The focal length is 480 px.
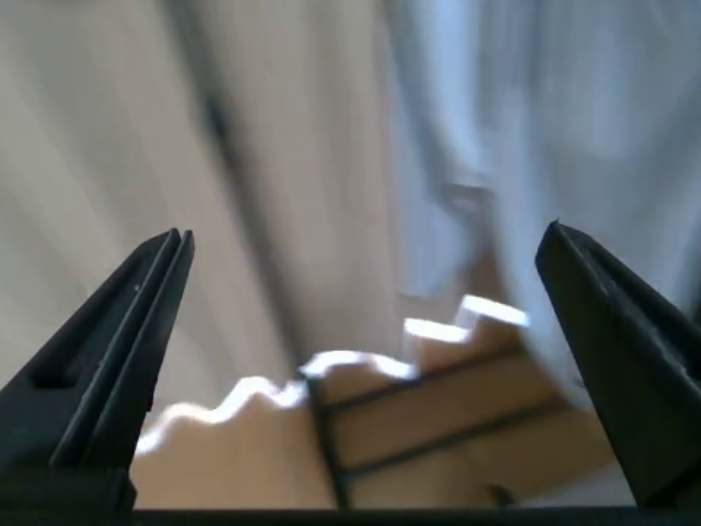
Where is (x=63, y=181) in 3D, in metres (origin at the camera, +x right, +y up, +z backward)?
(-0.339, 0.096, -0.542)

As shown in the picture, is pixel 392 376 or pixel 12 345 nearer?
pixel 12 345

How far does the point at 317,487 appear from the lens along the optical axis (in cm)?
87.2

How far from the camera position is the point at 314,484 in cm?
87.7

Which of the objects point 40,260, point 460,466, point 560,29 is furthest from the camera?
point 460,466

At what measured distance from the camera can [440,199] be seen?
29.12 inches

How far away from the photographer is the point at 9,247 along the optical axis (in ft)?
1.947

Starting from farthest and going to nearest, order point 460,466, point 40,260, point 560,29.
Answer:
point 460,466 > point 40,260 > point 560,29

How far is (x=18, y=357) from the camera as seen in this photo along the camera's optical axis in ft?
2.321

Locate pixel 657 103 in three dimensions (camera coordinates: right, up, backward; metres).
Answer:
(0.262, 0.137, -0.413)

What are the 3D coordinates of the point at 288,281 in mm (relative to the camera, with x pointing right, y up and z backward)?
(-108, -30, -821)

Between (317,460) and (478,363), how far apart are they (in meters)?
0.397

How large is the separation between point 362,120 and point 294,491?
67.5 centimetres

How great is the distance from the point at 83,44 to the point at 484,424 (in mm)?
898

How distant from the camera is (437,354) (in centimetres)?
105.0

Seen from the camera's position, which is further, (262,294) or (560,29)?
(262,294)

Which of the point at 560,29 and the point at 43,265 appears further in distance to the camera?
the point at 43,265

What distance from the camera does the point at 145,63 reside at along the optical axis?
0.486m

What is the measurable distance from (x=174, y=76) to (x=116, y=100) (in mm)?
70

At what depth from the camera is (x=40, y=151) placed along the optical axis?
0.512 meters

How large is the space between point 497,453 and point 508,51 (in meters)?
0.725

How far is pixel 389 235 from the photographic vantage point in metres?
0.736

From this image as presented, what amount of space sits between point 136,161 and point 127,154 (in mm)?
13
